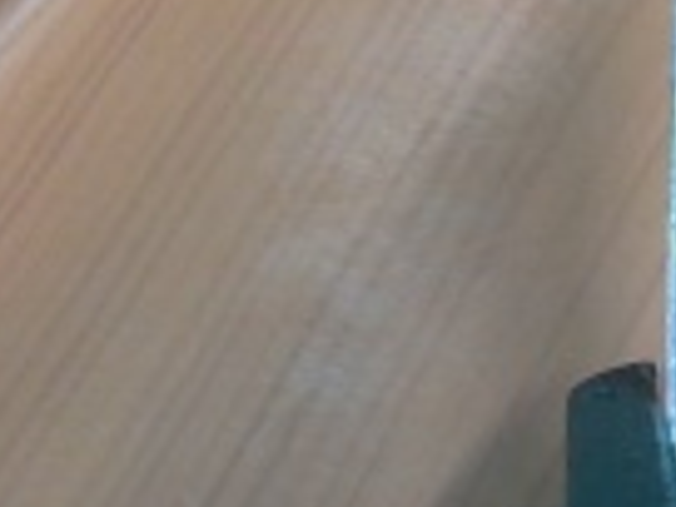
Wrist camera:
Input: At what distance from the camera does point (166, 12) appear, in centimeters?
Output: 15.1 cm.
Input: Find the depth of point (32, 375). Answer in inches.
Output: 5.1 in.
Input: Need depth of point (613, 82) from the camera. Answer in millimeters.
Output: 138 mm.
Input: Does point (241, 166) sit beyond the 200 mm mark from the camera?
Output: No.
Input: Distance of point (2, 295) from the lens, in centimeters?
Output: 13.4 cm.
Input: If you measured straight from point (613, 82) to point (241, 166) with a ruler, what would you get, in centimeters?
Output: 4.7 cm.
